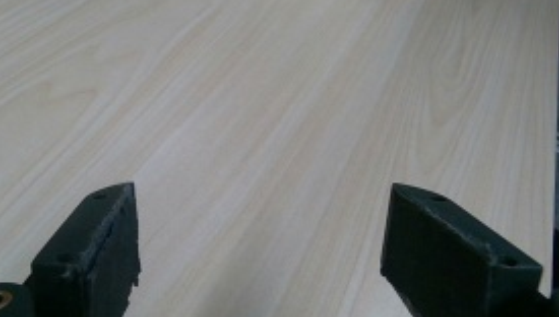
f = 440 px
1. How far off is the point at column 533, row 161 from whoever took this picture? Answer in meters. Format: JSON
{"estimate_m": 0.27}
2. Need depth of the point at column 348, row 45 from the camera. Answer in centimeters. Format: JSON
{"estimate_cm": 30}
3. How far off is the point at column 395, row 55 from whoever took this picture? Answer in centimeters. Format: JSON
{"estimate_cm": 31}
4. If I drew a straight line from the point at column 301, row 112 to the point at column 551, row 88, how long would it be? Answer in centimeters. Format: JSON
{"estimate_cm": 19}
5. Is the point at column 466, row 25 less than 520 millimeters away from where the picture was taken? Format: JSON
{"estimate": true}
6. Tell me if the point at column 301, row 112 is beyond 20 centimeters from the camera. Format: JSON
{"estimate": true}
